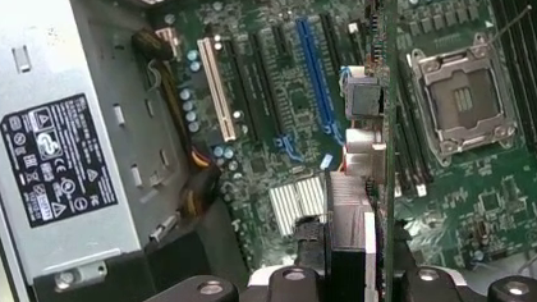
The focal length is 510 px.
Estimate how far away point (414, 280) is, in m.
0.110
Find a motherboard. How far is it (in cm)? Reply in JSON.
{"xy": [486, 191], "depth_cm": 43.2}
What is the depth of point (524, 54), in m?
0.429
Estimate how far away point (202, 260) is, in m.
0.311
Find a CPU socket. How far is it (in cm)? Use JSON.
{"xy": [467, 111], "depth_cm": 42.7}
